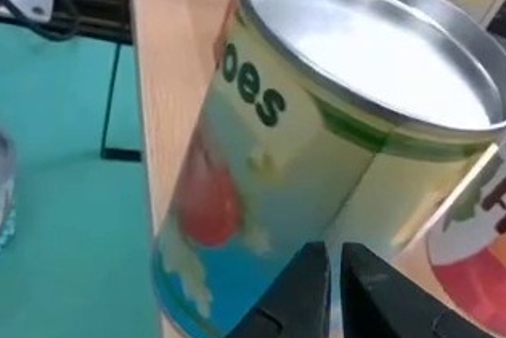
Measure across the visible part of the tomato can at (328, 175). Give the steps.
True size: about 5.9 cm
Opposite edges: (215, 72), (403, 244)
Size in the image = sqrt((403 - 215)^2 + (244 - 72)^2) = 255 px
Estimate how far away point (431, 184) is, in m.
0.11
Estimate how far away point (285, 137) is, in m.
0.10
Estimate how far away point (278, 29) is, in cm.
10.6
